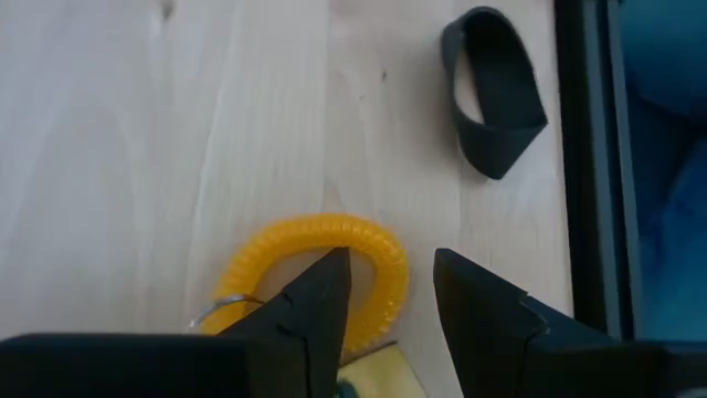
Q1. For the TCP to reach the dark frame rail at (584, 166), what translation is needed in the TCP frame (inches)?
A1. right 2.7, up 1.0, forward 0.8

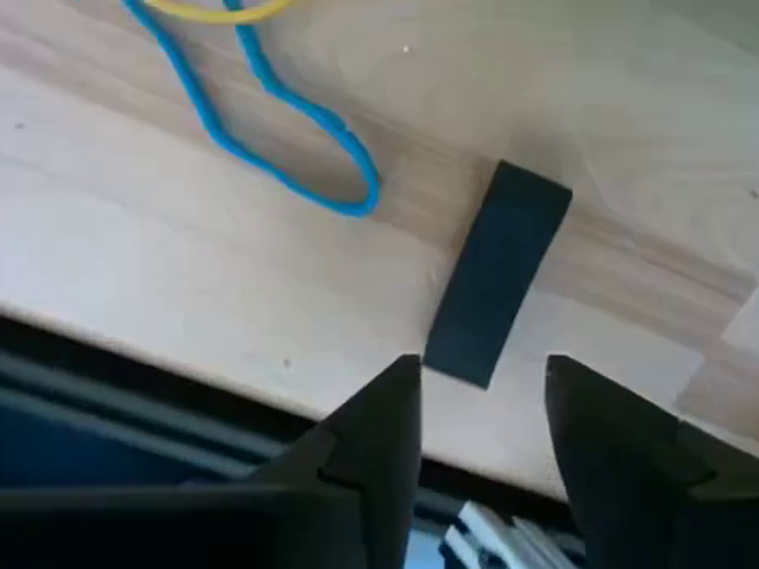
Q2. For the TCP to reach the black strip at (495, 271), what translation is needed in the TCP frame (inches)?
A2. right 0.1, up 0.5, forward 1.2

